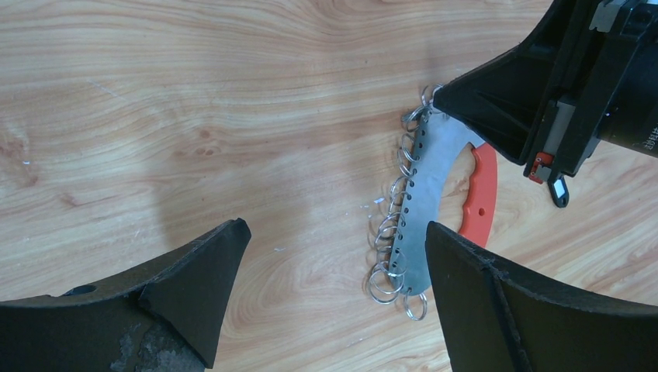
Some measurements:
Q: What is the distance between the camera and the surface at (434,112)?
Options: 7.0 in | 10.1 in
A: 10.1 in
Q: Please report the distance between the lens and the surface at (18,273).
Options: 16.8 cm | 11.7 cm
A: 16.8 cm
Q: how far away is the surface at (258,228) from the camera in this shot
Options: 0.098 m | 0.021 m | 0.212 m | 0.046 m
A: 0.212 m
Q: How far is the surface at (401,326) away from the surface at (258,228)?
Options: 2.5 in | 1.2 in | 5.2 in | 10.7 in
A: 5.2 in
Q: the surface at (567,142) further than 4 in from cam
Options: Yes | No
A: Yes
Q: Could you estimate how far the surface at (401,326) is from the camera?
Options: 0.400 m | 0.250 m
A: 0.250 m
